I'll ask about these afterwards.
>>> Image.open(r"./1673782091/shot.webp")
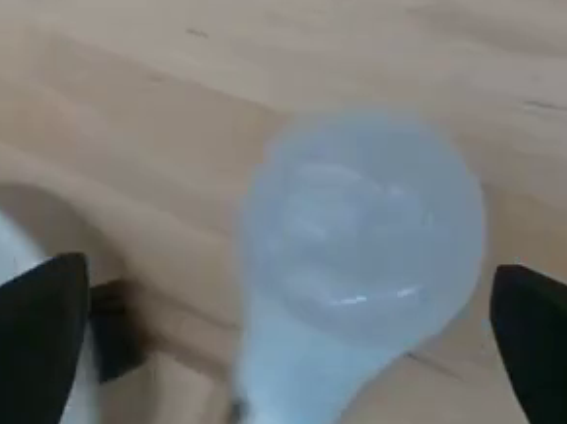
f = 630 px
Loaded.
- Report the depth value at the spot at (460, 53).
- 17.8 centimetres
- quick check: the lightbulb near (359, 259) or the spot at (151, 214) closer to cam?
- the lightbulb near (359, 259)
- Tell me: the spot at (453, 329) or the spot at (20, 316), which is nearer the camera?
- the spot at (20, 316)
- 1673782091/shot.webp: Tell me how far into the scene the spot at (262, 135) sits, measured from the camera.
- 19.7 centimetres
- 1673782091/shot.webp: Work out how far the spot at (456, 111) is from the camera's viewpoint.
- 18.0 centimetres
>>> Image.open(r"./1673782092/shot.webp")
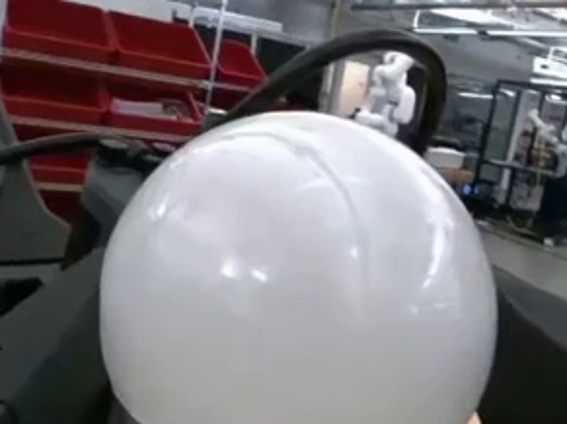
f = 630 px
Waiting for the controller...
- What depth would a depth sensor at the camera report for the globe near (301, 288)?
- 7.6 centimetres
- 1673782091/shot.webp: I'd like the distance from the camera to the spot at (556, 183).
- 17.4 centimetres
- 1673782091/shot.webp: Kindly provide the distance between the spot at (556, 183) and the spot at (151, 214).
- 12.4 centimetres
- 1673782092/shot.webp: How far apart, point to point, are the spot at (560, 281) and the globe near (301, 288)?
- 487.4 centimetres
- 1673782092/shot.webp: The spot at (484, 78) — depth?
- 582.6 centimetres
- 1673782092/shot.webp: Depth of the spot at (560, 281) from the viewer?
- 454.1 centimetres
